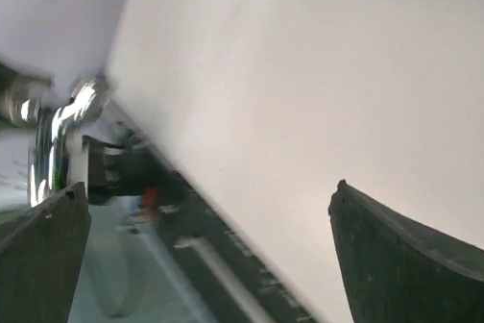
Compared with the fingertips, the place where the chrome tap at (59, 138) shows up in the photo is higher.
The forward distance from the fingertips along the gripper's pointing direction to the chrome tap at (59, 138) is 5 cm.
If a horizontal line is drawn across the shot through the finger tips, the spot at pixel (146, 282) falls below it.
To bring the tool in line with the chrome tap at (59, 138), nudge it left.
